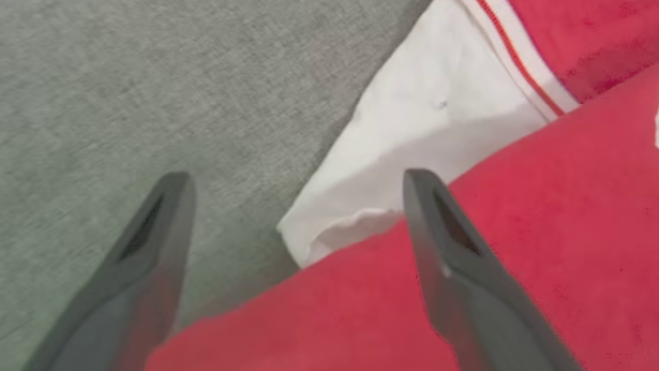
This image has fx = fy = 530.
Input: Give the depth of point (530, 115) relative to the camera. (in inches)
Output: 7.1 in
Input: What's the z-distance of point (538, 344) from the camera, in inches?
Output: 2.8 in
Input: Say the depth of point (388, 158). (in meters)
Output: 0.169 m
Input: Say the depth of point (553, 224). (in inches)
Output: 6.5 in
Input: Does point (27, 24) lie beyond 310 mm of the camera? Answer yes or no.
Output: no
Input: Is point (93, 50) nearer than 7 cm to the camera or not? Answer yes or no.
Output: no
